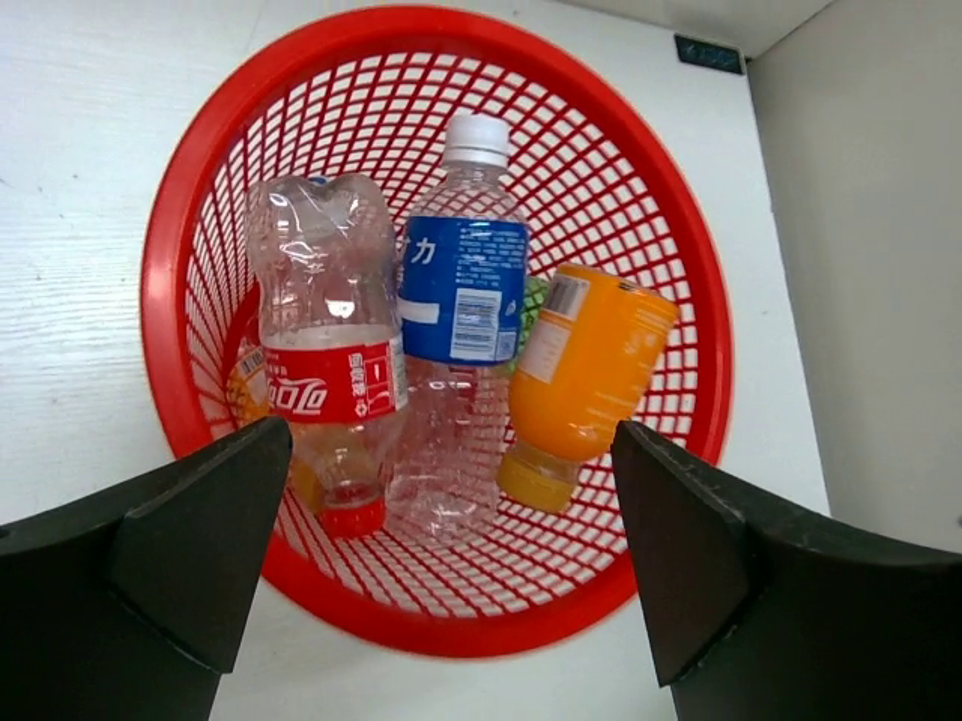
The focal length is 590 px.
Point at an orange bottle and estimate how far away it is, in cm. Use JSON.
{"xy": [586, 376], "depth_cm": 27.4}
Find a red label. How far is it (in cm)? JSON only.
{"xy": [323, 376], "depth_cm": 24.7}
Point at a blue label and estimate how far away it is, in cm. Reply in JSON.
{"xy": [459, 302], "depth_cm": 26.9}
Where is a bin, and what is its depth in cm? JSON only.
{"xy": [197, 197], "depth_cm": 19.6}
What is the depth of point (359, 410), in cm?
25.4
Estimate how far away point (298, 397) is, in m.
0.25
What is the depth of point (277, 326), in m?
0.25
